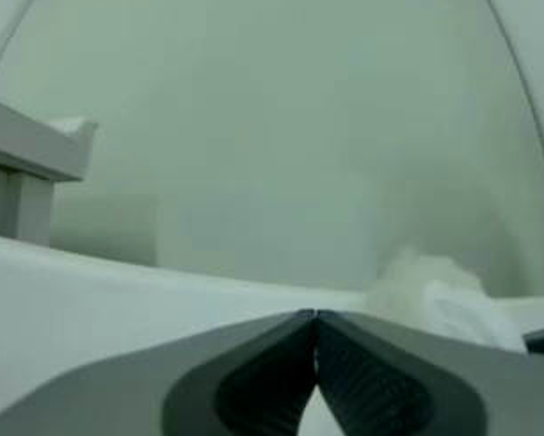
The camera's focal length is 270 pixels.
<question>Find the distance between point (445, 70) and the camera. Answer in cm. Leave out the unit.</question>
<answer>40.9</answer>
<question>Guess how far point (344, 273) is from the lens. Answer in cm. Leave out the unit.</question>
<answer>39.1</answer>
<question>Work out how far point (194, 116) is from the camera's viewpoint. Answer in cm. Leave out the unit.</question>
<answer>43.0</answer>
